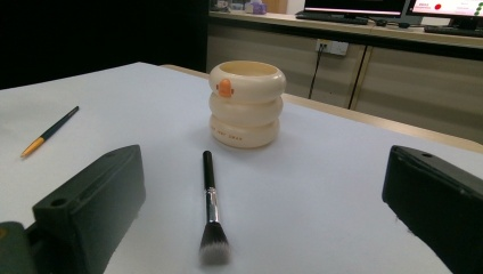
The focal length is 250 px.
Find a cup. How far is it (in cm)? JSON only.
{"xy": [247, 82], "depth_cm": 29.0}
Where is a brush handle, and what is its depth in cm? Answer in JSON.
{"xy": [210, 191], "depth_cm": 24.9}
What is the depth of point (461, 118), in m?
1.225
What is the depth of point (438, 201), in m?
0.065
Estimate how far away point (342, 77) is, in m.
1.443
